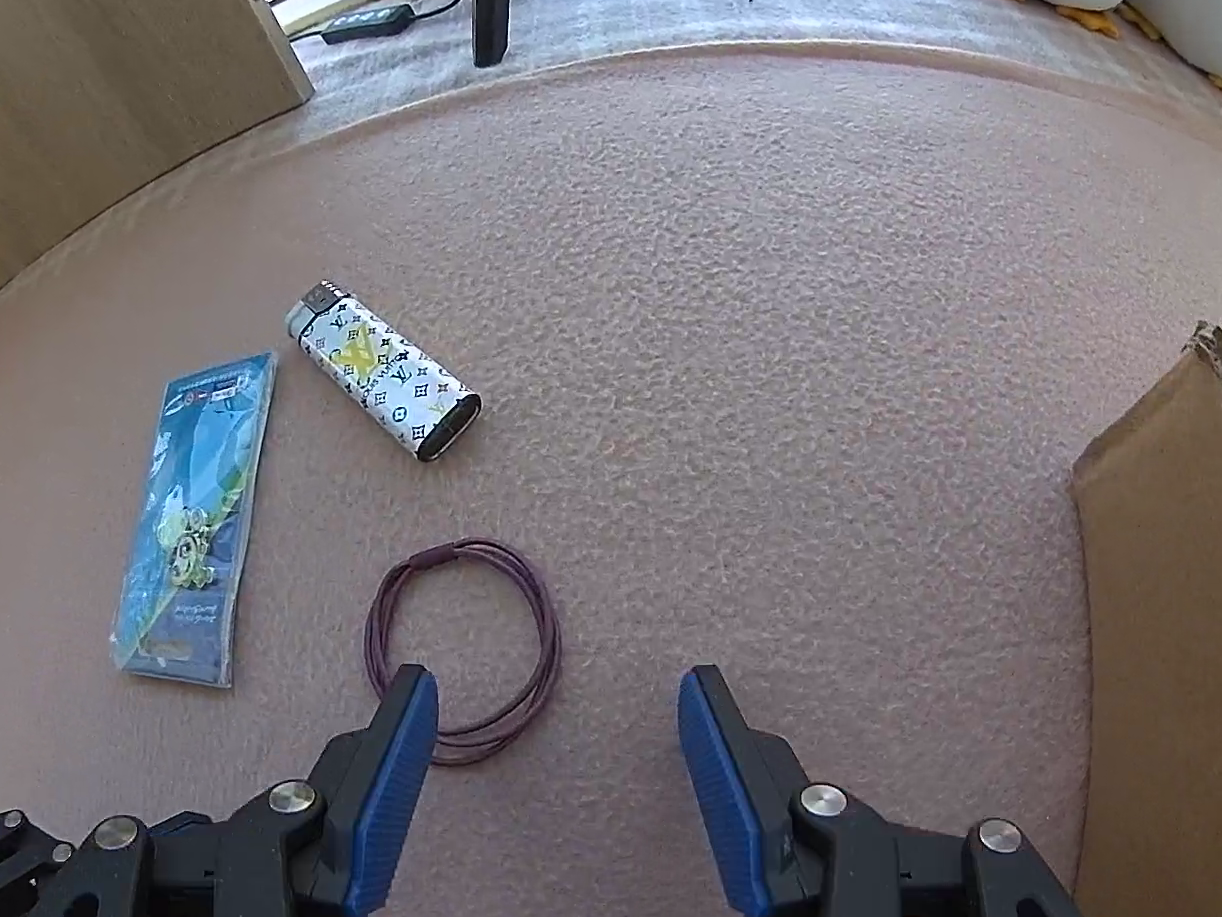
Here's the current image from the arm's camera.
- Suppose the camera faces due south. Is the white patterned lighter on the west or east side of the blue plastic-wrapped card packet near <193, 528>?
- west
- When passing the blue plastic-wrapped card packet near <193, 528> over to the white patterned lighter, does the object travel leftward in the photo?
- no
